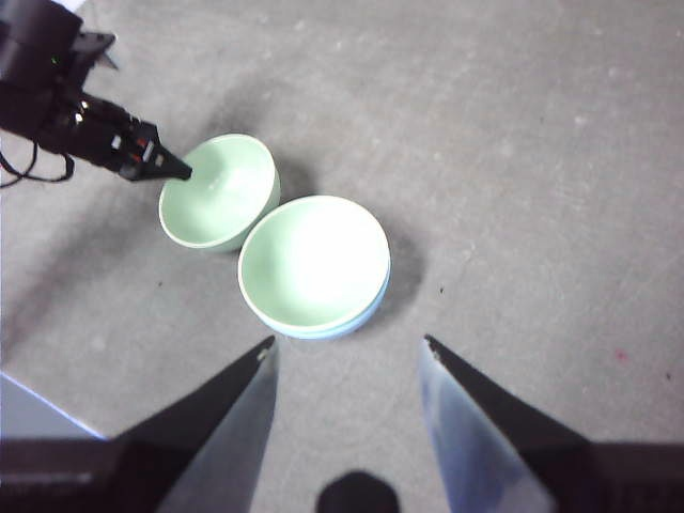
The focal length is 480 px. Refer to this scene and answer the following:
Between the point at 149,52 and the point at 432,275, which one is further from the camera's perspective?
the point at 149,52

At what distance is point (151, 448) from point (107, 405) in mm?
471

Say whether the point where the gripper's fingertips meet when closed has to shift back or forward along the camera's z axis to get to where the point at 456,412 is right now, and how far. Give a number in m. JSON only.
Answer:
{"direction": "back", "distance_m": 0.032}

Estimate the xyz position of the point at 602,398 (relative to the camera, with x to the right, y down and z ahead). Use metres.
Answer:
(0.206, 0.117, 0.396)

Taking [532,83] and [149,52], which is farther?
[149,52]

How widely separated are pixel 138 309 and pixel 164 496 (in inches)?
19.38

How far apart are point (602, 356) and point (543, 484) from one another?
394mm

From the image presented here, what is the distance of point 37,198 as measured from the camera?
2.043ft

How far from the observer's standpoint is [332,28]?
68.9cm

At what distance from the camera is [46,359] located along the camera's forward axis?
0.50m

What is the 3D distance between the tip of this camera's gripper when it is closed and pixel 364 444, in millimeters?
310

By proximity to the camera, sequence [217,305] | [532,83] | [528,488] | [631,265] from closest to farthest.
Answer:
[528,488], [631,265], [217,305], [532,83]

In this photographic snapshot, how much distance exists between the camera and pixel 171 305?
0.51 metres

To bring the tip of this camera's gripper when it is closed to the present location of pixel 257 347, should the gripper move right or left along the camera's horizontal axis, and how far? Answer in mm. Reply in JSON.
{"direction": "left", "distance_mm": 23}

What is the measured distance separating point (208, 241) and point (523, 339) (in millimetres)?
326

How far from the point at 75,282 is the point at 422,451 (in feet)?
1.37

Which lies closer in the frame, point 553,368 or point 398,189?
point 553,368

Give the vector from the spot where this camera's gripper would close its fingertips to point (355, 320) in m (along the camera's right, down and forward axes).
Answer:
(0.004, 0.029, 0.271)

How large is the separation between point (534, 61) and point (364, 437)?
0.48 m

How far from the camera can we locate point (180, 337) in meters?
0.49

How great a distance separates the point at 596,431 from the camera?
38.6cm

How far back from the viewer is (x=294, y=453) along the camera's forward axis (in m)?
0.42

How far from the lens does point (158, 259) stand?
0.54 metres

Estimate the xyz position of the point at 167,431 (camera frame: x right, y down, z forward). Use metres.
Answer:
(-0.031, 0.030, 0.081)

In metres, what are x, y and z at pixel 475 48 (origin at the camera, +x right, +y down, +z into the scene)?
(0.159, -0.264, 0.618)

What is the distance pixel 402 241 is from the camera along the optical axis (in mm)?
500

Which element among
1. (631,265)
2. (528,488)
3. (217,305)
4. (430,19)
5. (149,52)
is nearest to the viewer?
(528,488)
